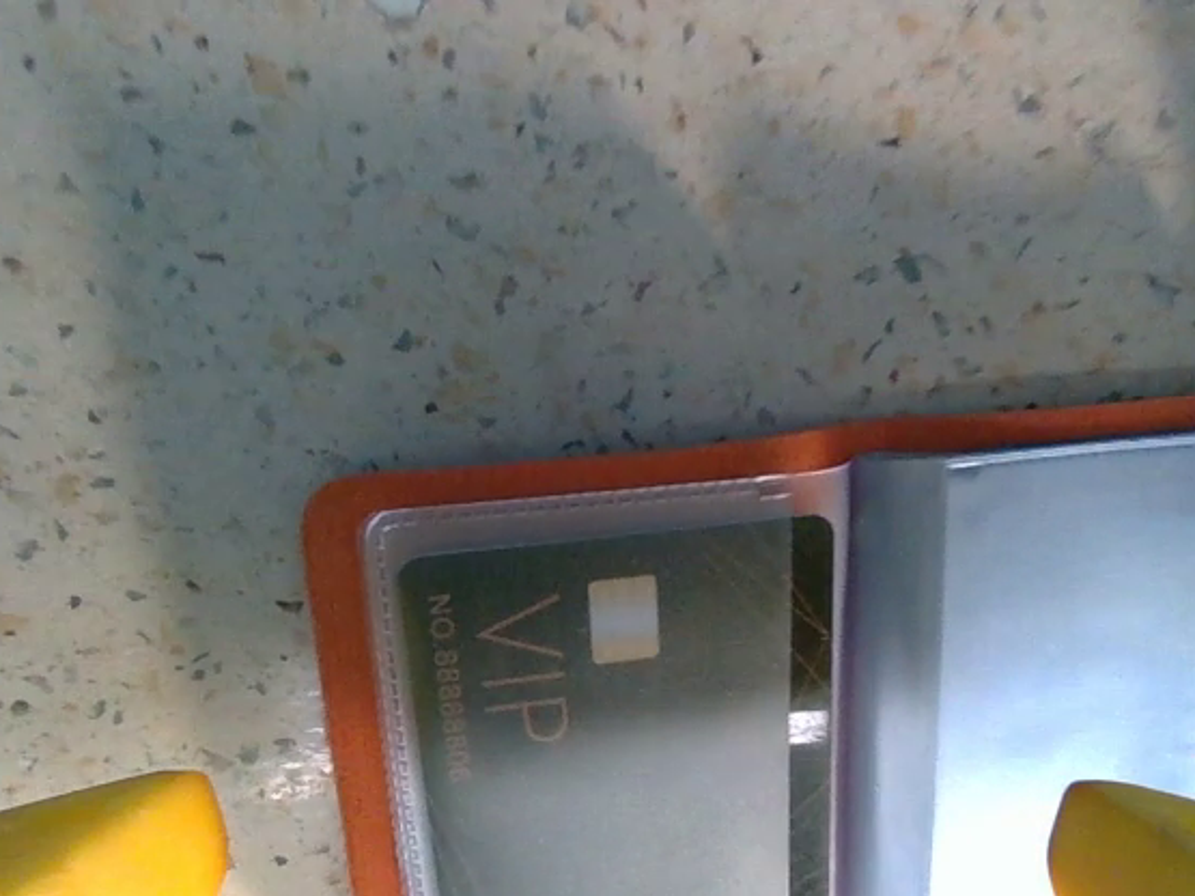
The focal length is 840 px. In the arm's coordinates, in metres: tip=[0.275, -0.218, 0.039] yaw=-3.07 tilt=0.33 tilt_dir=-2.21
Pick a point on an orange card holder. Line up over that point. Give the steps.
Orange card holder: pixel (332, 647)
Where the gripper would land: (603, 744)
Offset right in the image ≈ -0.034 m
Offset up in the image ≈ 0.013 m
Image right, in the arm's axes = (cos(yaw), sin(yaw)) = (cos(-3.07), sin(-3.07)) = (-0.997, -0.072)
Image up, in the arm's axes = (-sin(yaw), cos(yaw)) = (0.072, -0.997)
Move = offset right × image right + offset up × image up = -0.034 × (-0.997, -0.072) + 0.013 × (0.072, -0.997) = (0.035, -0.011) m
New position = tip + move = (0.275, -0.218) + (0.035, -0.011) = (0.310, -0.229) m
Length of the move = √(0.035² + (-0.011)²) = 0.037 m
Lined up to begin with (within 0.02 m)? 0.037 ≥ 0.02, so no
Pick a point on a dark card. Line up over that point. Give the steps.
Dark card: pixel (623, 841)
Where the gripper would land: (603, 744)
Offset right in the image ≈ 0.003 m
Offset up in the image ≈ -0.015 m
Image right, in the arm's axes = (cos(yaw), sin(yaw)) = (cos(-3.07), sin(-3.07)) = (-0.997, -0.072)
Image up, in the arm's axes = (-sin(yaw), cos(yaw)) = (0.072, -0.997)
Move = offset right × image right + offset up × image up = 0.003 × (-0.997, -0.072) + (-0.015) × (0.072, -0.997) = (-0.004, 0.015) m
New position = tip + move = (0.275, -0.218) + (-0.004, 0.015) = (0.271, -0.203) m
Length of the move = √((-0.004)² + 0.015²) = 0.016 m
Lined up to begin with (within 0.02 m)? 0.016 < 0.02, so yes
